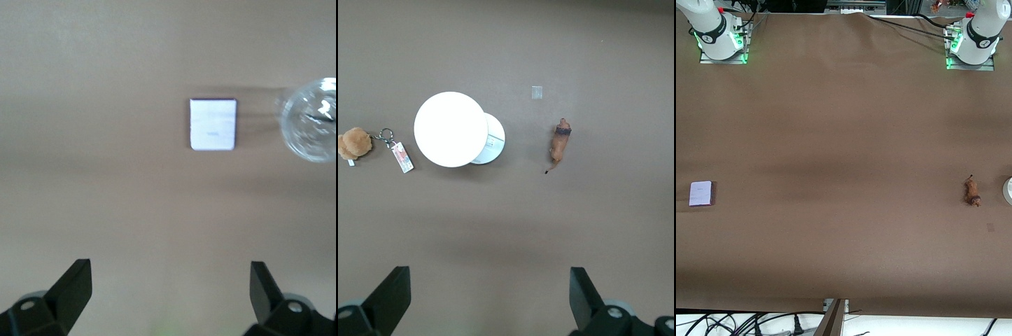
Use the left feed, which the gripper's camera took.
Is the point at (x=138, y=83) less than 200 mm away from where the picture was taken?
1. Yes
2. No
2. No
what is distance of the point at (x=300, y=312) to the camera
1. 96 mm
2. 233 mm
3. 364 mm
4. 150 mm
1. 96 mm
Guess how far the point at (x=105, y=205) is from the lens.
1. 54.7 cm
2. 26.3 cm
1. 54.7 cm
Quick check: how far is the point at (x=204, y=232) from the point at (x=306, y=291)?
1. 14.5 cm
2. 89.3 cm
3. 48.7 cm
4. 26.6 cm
4. 26.6 cm
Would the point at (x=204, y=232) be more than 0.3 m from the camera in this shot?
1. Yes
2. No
1. Yes
